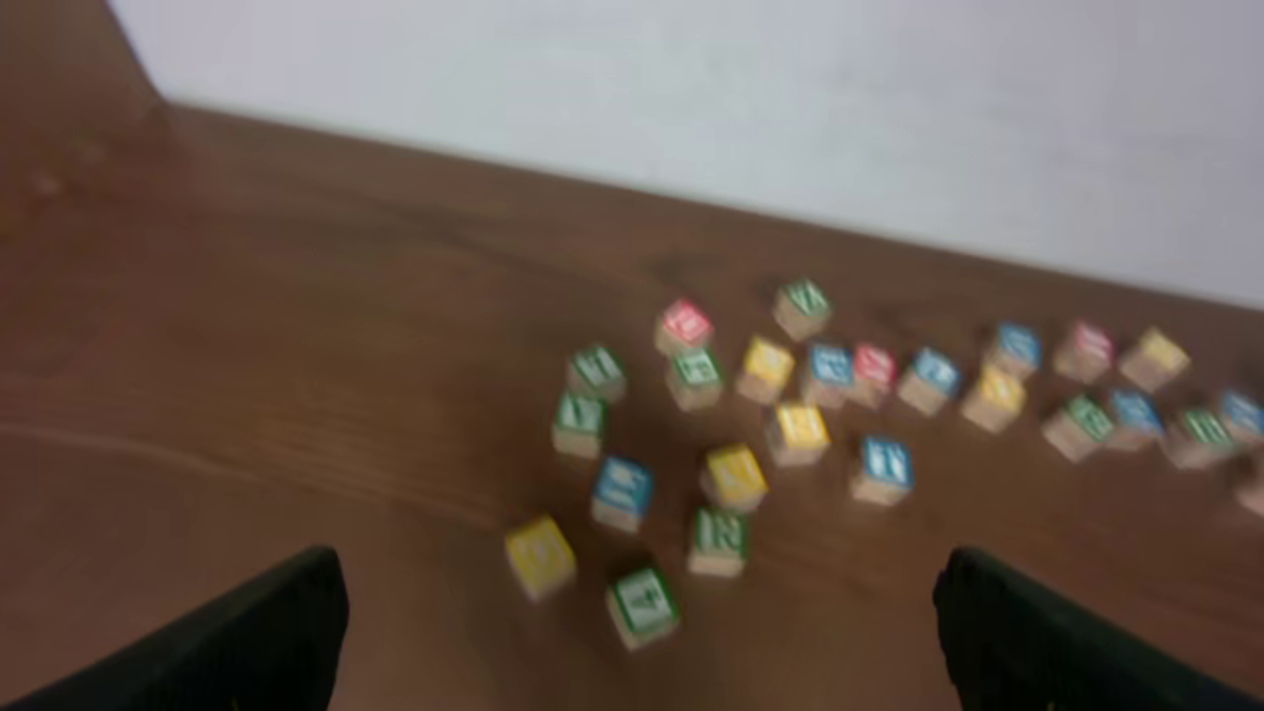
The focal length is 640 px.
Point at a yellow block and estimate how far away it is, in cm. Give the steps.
Location: (771, 362)
Opposite edges: (746, 351), (789, 372)
Apparent size = √((789 − 746)² + (372 − 351)²) = 48 px
True size ≈ 3.4 cm
Depth = focal length × true size ÷ apparent size = 640 × 3.4 ÷ 48 = 45.3 cm
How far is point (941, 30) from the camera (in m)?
0.469
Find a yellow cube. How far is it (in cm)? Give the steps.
Location: (538, 550)
Opposite edges: (523, 527), (558, 589)
Apparent size = √((558 − 523)² + (589 − 527)²) = 71 px
True size ≈ 4.3 cm
Depth = focal length × true size ÷ apparent size = 640 × 4.3 ÷ 71 = 38.8 cm
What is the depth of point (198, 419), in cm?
42.9
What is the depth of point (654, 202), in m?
0.611
